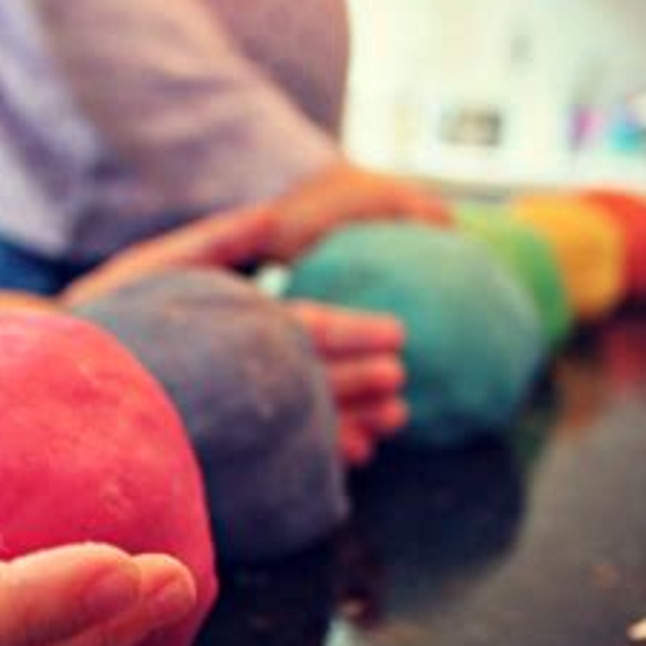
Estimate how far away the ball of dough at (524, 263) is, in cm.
82.8
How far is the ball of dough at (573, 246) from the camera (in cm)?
98.3
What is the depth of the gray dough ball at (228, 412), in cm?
43.8
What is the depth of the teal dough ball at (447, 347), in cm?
61.2
